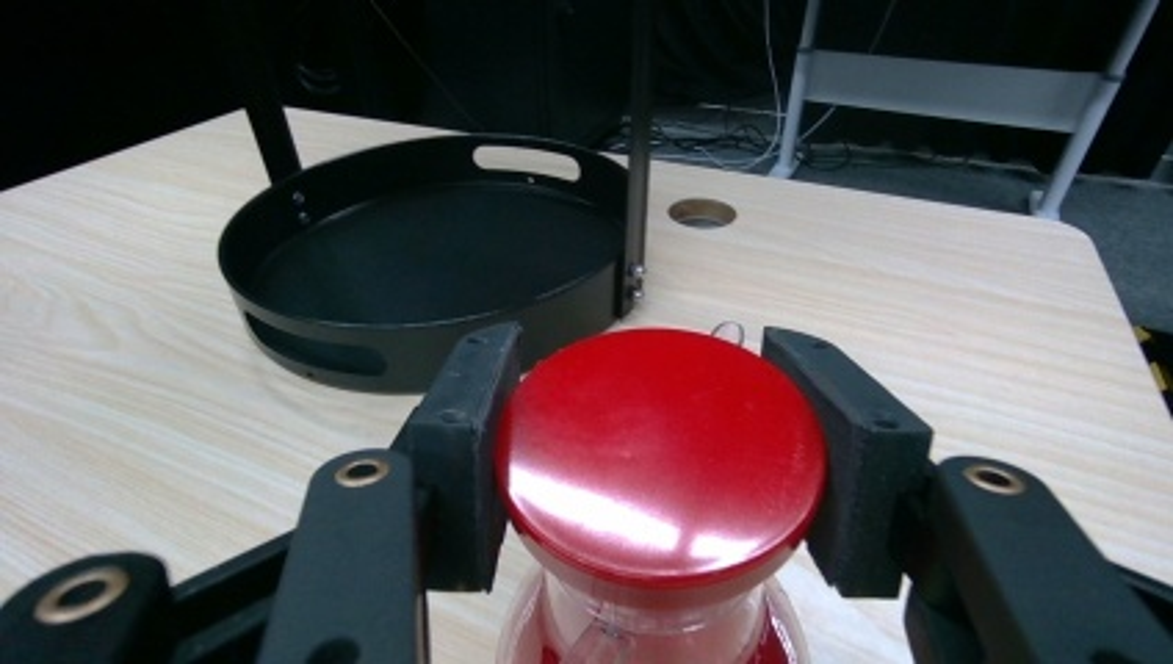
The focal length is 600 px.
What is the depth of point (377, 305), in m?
0.352
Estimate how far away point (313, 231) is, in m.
0.427
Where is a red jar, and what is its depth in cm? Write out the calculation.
Position in the image: (662, 457)
Endpoints: (504, 495), (820, 495)
Size in the image = 820 − 504 = 316 px
Physical size ≈ 3.6 cm
Distance = focal length × physical size / size in the image = 600 × 3.6 / 316 = 6.8 cm
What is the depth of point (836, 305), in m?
0.344
